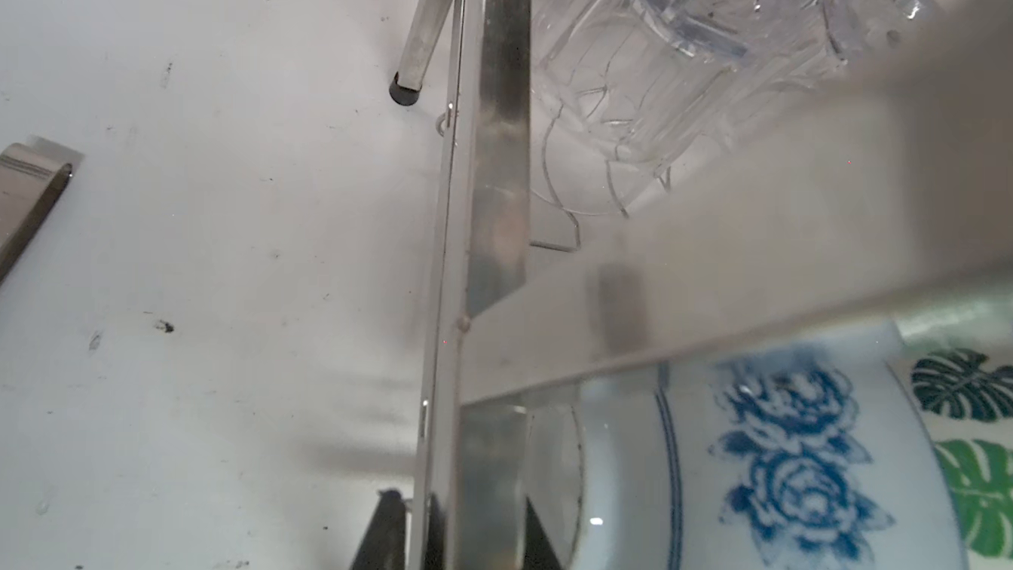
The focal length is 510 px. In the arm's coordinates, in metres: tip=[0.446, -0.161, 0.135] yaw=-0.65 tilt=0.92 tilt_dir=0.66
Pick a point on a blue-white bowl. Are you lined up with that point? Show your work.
Blue-white bowl: at (787, 485)
Spot straight below the gripper: (343, 485)
Gap right in the picture ~ 0.061 m
Gap up in the picture ~ 0.005 m
Picture right, in the arm's axes = (cos(yaw), sin(yaw)) = (cos(-0.65), sin(-0.65)) = (0.796, -0.605)
Picture up, in the arm's axes = (-sin(yaw), cos(yaw)) = (0.605, 0.796)
Move = gap right * picture right + gap up * picture up = 0.061 * (0.796, -0.605) + 0.005 * (0.605, 0.796) = (0.052, -0.033) m
Goal = tip + move = (0.446, -0.161) + (0.052, -0.033) = (0.498, -0.194) m
Distance to move = sqrt(0.052**2 + (-0.033)**2) = 0.062 m
Lined up (within 0.02 m)? 0.062 >= 0.02, so no
